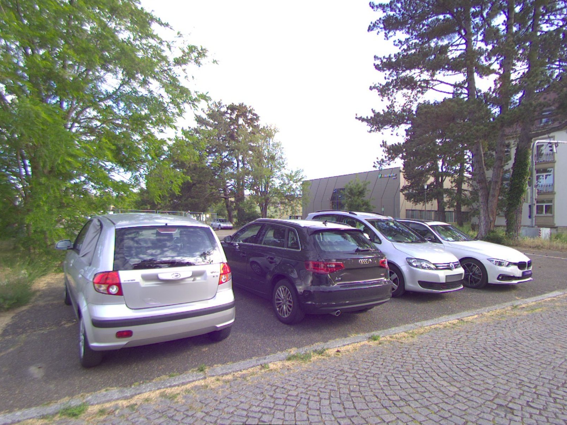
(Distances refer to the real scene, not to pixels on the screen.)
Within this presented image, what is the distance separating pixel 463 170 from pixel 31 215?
149 feet

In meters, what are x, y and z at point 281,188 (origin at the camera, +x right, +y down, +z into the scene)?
(-0.35, -3.01, 46.69)

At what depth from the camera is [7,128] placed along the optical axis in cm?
496

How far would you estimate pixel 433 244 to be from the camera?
734 cm

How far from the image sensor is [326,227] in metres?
4.79

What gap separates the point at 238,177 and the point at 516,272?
41551 mm

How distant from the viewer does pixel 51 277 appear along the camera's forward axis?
695 centimetres

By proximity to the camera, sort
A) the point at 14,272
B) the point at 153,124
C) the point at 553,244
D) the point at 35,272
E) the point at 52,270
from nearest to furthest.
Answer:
the point at 14,272
the point at 35,272
the point at 52,270
the point at 153,124
the point at 553,244

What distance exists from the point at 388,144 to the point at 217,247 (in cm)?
1602

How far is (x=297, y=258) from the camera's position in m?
4.92

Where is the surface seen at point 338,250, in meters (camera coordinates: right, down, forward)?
(0.75, 0.51, 4.87)

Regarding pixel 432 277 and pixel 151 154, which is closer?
pixel 432 277

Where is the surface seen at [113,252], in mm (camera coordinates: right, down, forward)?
(-1739, 394, 3492)

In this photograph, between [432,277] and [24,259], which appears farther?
[24,259]

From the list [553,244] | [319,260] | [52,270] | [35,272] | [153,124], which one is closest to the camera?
[319,260]

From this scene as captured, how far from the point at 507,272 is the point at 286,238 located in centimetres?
569

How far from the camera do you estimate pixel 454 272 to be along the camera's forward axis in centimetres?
689

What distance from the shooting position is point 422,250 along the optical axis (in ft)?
22.5

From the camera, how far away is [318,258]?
15.2ft

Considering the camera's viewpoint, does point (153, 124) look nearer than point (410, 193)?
Yes

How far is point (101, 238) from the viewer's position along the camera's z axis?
334cm

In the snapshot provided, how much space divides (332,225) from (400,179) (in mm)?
58454

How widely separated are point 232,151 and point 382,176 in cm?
2796
